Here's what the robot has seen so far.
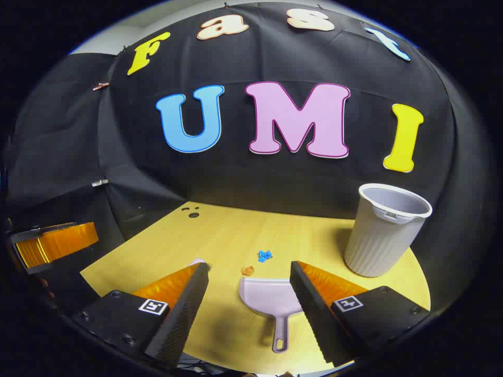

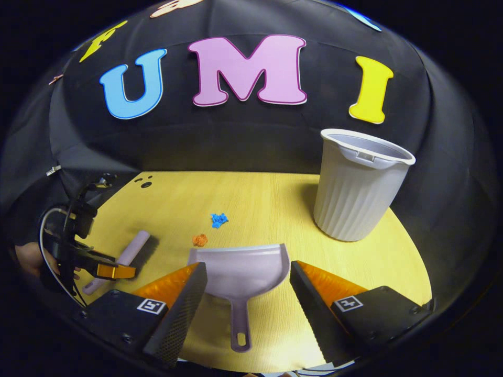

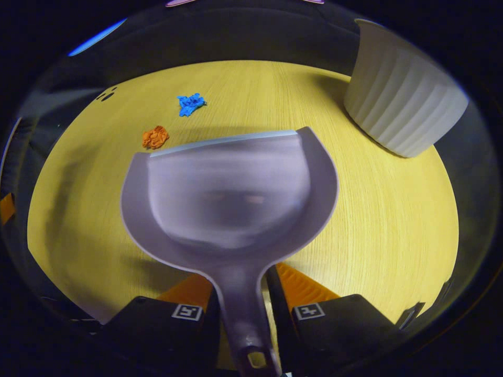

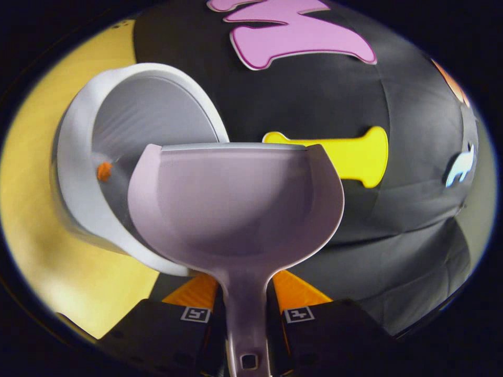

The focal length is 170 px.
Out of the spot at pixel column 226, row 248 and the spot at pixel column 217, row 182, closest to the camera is the spot at pixel column 226, row 248.
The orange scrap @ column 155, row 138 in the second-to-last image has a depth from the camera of 18.1 centimeters.
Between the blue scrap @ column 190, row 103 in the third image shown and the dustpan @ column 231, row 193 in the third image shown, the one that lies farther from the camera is the blue scrap.
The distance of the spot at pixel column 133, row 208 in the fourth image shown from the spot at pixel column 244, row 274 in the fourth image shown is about 10.9 centimeters.
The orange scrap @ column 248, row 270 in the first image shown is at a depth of 40.4 centimeters.
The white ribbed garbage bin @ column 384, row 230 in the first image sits 27.6 centimeters from the camera.
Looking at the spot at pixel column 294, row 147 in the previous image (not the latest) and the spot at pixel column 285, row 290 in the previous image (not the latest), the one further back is the spot at pixel column 294, row 147 in the previous image (not the latest).
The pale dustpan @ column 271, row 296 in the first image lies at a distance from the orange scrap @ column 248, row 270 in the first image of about 11.0 centimeters.
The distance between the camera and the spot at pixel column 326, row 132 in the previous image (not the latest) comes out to 20.3 centimeters.
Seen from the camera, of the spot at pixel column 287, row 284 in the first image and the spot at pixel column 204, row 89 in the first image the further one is the spot at pixel column 204, row 89 in the first image.
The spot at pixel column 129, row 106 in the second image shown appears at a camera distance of 44.9 centimeters.
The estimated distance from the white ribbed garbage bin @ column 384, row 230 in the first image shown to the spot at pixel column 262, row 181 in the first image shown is 51.1 centimeters.
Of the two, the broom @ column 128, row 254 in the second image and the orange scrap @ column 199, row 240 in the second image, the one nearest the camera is the broom.
